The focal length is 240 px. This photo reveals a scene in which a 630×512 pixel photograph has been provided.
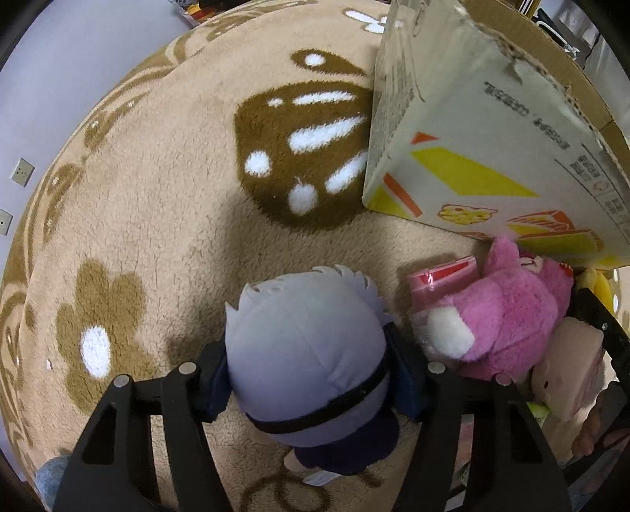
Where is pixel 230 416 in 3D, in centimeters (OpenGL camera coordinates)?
(-4.3, -8.5, -10.4)

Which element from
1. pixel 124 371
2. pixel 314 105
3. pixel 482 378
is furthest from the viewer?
pixel 314 105

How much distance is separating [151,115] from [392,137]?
0.18 m

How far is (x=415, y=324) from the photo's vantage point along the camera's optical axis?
10.2 centimetres

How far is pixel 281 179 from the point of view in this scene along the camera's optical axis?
13.0 cm

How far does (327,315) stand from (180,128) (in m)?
0.15

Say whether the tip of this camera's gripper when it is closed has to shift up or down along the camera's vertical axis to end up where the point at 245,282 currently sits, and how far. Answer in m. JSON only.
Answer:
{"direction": "up", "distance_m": 0.022}

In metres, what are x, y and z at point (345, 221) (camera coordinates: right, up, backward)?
(0.019, 0.019, -0.129)

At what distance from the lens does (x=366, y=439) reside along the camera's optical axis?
0.08 m

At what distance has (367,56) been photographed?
0.506ft

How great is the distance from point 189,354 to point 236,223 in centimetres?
7.5

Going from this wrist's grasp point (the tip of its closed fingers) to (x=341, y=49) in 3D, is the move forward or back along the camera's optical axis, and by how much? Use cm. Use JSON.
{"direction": "forward", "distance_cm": 2.4}

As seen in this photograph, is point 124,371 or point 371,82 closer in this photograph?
point 124,371

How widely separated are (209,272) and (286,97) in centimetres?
12.5

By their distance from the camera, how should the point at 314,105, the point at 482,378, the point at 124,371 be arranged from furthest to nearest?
the point at 314,105 → the point at 124,371 → the point at 482,378

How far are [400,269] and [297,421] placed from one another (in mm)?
92

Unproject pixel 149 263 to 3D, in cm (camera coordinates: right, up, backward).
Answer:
(-9.4, -0.4, -11.8)

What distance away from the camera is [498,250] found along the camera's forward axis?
10.5cm

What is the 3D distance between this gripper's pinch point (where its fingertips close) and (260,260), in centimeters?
4.3

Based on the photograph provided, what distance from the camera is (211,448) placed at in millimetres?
99

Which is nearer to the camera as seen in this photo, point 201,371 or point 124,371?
point 201,371

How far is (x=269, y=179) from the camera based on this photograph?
0.13m

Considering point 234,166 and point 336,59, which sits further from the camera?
point 336,59

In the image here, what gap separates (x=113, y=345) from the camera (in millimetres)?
106

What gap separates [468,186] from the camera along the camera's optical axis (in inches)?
3.14

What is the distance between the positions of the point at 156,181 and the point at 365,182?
12.7 cm

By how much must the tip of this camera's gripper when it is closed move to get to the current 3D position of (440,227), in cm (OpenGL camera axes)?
(7.7, 5.2, 0.0)
